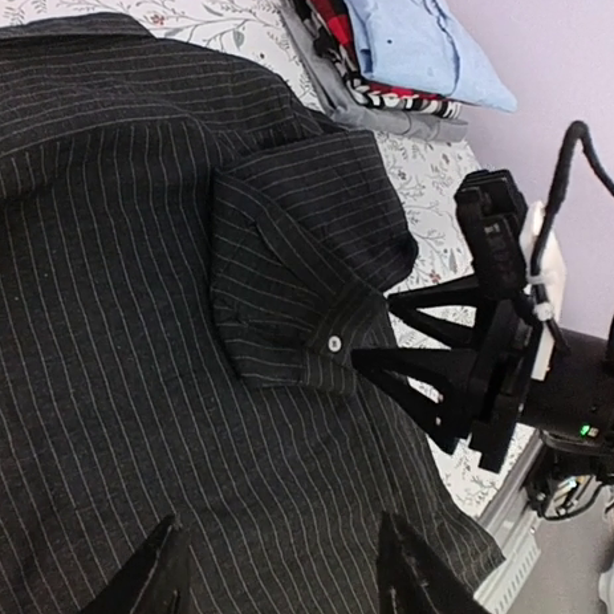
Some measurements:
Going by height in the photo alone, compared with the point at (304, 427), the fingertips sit lower.
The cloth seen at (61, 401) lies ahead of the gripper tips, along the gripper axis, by 13.0 centimetres.
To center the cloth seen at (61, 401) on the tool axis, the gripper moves 13.0 centimetres to the left and 6.7 centimetres down.
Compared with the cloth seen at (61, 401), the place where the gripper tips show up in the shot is lower.
